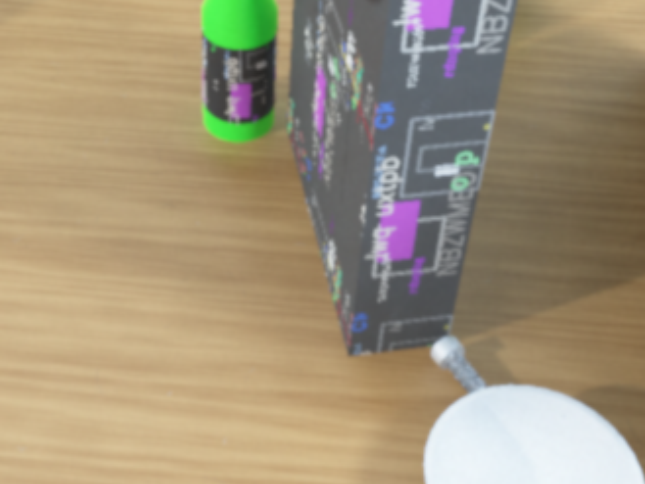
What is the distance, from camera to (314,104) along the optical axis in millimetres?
623

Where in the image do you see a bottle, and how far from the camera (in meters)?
[240,46], 0.662 meters

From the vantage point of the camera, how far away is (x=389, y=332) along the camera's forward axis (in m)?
0.60

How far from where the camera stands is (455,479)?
21.82 inches

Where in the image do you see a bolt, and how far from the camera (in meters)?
(457, 363), 0.597 meters

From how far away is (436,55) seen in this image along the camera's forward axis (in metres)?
0.47

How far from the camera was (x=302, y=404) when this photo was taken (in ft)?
1.93

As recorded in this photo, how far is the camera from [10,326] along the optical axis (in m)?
0.61

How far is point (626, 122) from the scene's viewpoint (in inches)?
29.61

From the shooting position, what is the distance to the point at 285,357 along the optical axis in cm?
60.6
